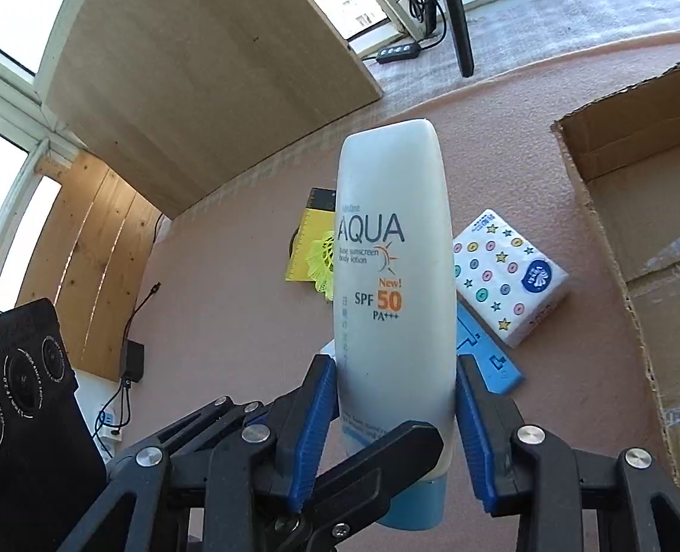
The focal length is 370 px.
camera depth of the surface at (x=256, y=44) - 15 inches
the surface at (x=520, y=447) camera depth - 3 inches
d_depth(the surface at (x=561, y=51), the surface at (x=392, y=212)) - 6 inches
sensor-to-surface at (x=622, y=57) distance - 8 inches
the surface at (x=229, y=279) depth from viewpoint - 18 inches
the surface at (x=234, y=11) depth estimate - 13 inches
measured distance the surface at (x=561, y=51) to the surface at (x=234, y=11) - 14 inches
